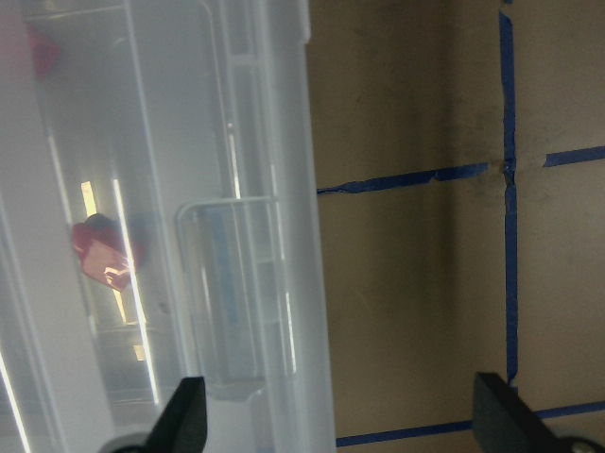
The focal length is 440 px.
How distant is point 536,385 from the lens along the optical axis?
40.0cm

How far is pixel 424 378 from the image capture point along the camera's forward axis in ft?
1.292

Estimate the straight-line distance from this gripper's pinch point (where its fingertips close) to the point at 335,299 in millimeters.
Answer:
212

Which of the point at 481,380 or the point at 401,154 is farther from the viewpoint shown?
the point at 401,154

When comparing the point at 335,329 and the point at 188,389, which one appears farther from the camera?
the point at 335,329

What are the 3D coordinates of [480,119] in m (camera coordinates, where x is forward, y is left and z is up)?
(0.338, -0.133, 0.081)

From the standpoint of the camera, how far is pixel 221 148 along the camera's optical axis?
0.329 metres

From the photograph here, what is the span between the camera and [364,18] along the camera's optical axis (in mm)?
318

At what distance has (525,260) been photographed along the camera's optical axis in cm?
36.8

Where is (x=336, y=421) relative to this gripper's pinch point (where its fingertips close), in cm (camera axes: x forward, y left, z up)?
(24.2, -1.5, -12.3)

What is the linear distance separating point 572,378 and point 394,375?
0.165 meters

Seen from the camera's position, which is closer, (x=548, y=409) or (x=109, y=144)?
(x=109, y=144)

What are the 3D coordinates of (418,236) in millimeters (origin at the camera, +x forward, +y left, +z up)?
(360, -91, -11)

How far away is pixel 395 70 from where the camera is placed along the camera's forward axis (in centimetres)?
32.7

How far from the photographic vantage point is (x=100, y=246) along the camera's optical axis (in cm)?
34.0

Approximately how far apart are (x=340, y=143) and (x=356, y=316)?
0.486 ft

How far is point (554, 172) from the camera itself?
1.149 feet

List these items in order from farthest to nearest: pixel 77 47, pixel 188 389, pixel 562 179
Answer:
pixel 562 179 > pixel 77 47 > pixel 188 389

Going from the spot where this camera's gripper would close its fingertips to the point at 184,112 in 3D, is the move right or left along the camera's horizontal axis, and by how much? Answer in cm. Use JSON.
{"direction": "left", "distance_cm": 10.1}

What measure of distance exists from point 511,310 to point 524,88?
18.5cm

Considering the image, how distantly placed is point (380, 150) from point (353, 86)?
0.053 meters

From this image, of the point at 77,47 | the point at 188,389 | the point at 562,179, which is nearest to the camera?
the point at 188,389

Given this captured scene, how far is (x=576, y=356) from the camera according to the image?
393mm

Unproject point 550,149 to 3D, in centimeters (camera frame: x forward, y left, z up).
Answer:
(34.5, -19.2, 5.9)

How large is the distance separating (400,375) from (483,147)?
0.687ft

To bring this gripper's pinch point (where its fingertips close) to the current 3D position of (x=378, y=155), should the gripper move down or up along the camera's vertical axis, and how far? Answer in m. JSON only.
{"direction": "up", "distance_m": 0.114}

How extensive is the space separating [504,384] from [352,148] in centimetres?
23.5
